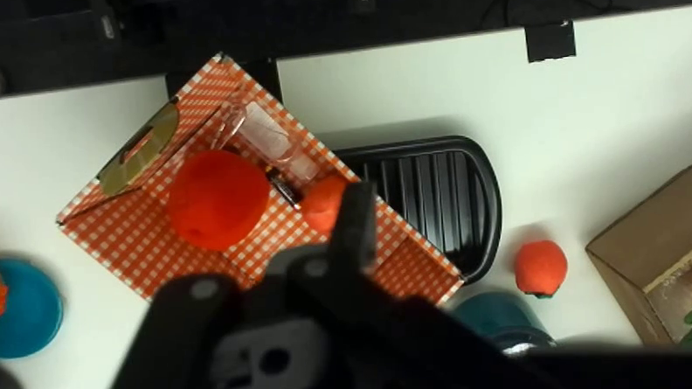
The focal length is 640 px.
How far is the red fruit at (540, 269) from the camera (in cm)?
61.7
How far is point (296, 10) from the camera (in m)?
1.346
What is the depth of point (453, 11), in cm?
140.0
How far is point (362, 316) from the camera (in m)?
0.097
